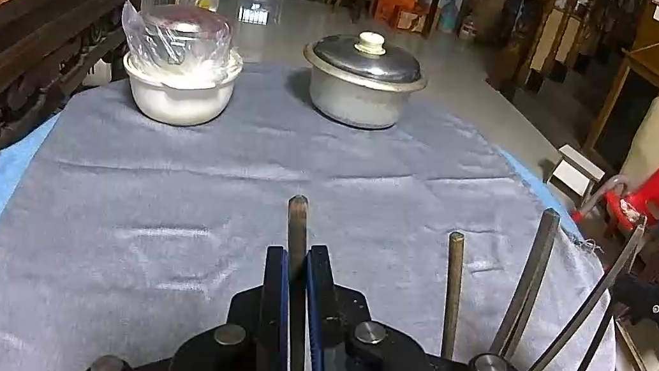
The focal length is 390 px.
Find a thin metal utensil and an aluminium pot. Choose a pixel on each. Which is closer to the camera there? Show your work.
Thin metal utensil: at (299, 255), depth ≈ 12.6 cm
Aluminium pot: at (363, 80), depth ≈ 60.0 cm
Comparison: 12.6 < 60.0
Closer: thin metal utensil
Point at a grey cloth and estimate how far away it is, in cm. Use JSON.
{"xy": [133, 227], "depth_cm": 39.4}
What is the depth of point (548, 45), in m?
2.784
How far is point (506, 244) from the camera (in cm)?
47.3
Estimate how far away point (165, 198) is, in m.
0.438
